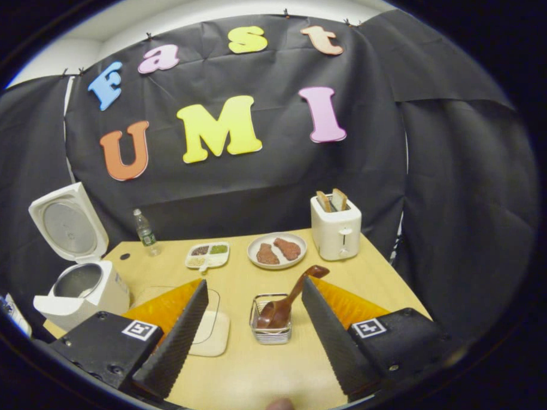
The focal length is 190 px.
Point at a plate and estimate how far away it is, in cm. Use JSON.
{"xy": [267, 239], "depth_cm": 70.8}
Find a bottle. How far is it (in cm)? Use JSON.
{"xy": [145, 234], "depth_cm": 67.4}
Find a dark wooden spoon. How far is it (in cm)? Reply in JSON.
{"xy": [276, 312], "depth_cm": 29.1}
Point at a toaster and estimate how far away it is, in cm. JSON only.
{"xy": [337, 225], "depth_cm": 48.6}
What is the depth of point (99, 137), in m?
0.71
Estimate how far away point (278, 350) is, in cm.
27.6
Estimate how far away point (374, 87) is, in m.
0.65
